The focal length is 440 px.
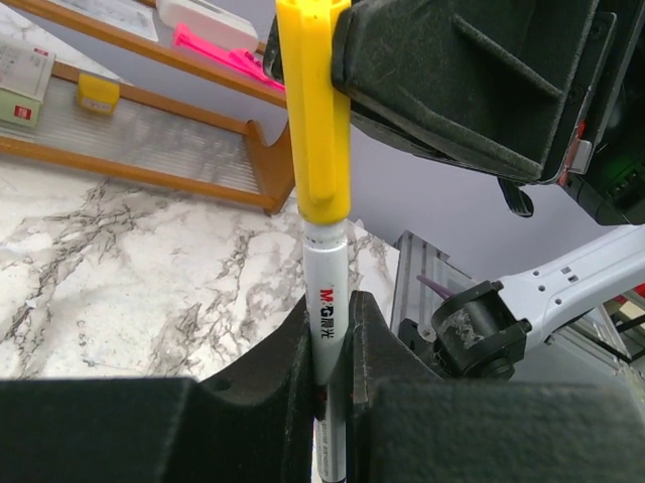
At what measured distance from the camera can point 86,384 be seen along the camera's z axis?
0.117 feet

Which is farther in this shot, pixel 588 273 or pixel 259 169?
pixel 259 169

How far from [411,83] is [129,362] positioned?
1.117ft

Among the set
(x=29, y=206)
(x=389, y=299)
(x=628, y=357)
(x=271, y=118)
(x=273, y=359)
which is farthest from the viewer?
(x=628, y=357)

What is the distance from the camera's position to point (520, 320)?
0.383 m

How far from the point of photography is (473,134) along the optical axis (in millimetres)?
98

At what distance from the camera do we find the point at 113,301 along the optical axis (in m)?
0.383

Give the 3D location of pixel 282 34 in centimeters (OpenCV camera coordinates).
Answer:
(-0.6, -3.4, 7.2)

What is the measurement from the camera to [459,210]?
27.34 inches

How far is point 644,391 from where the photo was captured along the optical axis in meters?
0.778

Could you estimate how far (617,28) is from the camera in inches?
4.71

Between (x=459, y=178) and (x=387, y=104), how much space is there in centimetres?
62.5

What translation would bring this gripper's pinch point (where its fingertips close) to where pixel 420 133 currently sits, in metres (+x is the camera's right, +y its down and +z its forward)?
(0.016, -0.043, -0.057)

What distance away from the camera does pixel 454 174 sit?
0.666m

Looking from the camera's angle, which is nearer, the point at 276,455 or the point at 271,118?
the point at 276,455

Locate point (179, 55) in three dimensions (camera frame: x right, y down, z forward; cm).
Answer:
(-12.9, -16.9, 40.9)

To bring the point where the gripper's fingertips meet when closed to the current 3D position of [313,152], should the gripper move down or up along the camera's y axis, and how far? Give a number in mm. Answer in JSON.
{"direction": "up", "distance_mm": 36}

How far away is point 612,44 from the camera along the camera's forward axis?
0.395 feet

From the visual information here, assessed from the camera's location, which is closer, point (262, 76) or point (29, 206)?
point (29, 206)

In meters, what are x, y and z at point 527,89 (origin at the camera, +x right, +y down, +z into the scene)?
(0.054, -0.040, 0.111)

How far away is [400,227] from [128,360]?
0.490 metres

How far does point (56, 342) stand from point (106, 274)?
7.9 centimetres

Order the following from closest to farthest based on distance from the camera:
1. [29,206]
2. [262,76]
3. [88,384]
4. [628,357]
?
[88,384]
[29,206]
[262,76]
[628,357]

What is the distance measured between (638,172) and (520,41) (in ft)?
0.492

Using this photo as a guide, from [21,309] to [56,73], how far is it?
1.085 feet

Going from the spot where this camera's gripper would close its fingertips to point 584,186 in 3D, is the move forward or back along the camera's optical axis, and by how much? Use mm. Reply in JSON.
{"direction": "forward", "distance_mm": 85}

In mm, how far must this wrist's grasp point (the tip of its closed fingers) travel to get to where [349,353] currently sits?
59
